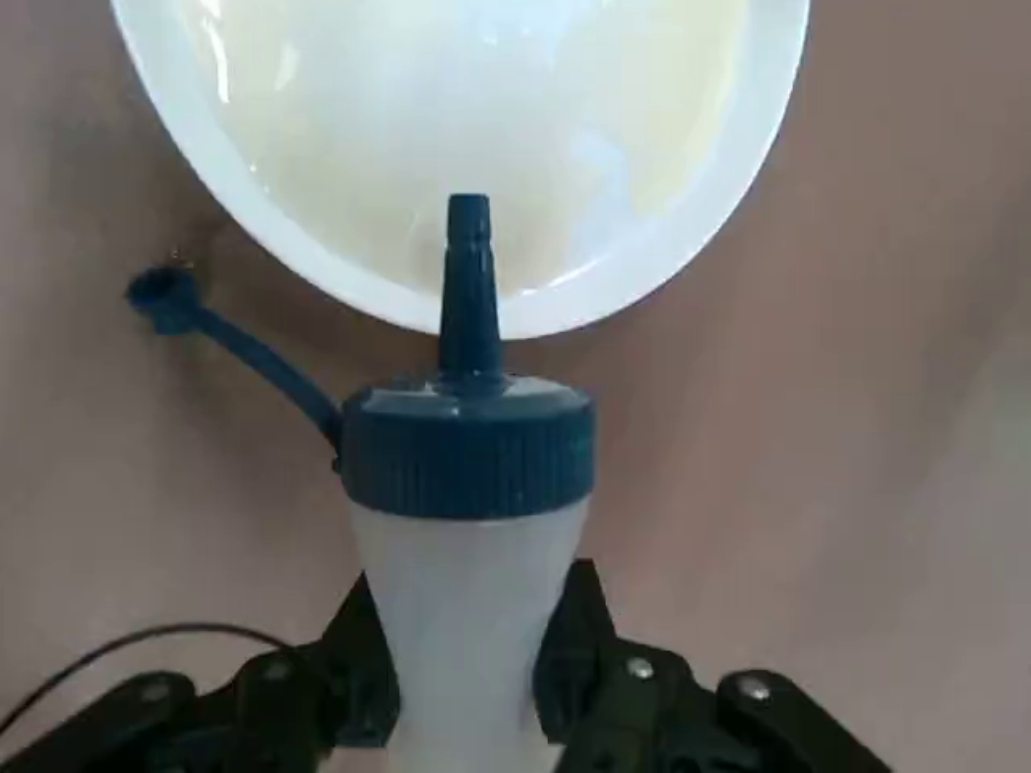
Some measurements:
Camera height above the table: 195mm
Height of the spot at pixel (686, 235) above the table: 23mm
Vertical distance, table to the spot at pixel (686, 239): 24mm
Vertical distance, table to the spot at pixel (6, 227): 0mm
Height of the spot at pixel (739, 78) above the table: 17mm
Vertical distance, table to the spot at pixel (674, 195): 15mm
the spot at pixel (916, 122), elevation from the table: 0mm
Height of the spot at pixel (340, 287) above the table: 25mm
